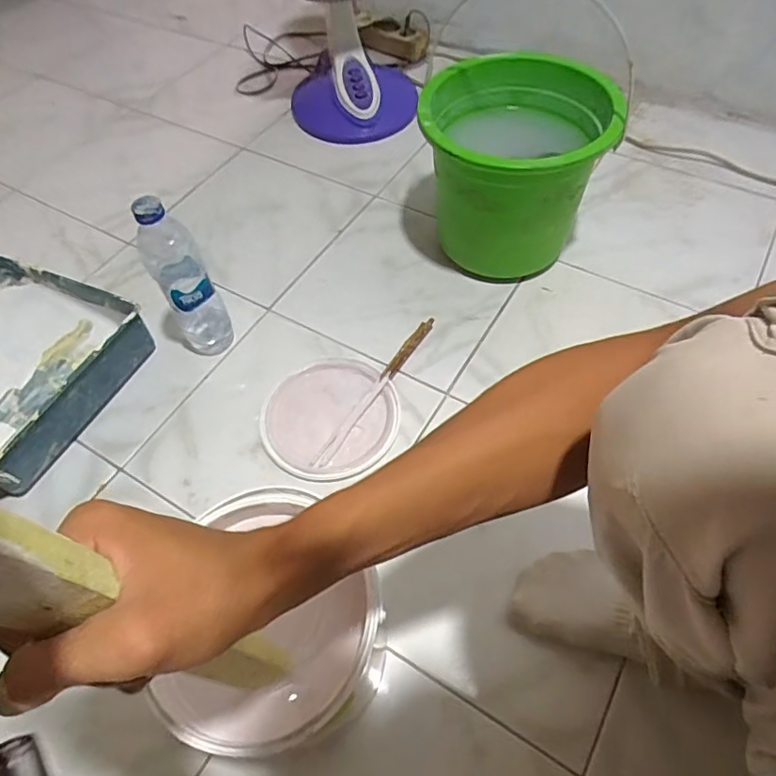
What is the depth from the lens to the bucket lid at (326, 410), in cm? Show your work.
Edge pixels: (259, 420), (400, 420)
True size across the line of sight ≈ 18.0 cm
Size in pixels = 400 - 259 = 141 px
Focal length ≈ 550 px
Distance = focal length * true size / size in pixels = 550 * 18.0 / 141 = 70.2 cm
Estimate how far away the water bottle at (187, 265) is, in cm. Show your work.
Edge pixels: (141, 195), (220, 353)
True size across the line of sight ≈ 22.2 cm
Size in pixels = sqrt((220 - 141)^2 + (353 - 195)^2) = 177 px
Distance = focal length * true size / size in pixels = 550 * 22.2 / 177 = 69.0 cm
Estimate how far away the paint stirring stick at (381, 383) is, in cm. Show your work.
Edge pixels: (431, 317), (315, 468)
True size across the line of sight ≈ 24.8 cm
Size in pixels = sqrt((431 - 315)^2 + (468 - 317)^2) = 190 px
Distance = focal length * true size / size in pixels = 550 * 24.8 / 190 = 71.8 cm
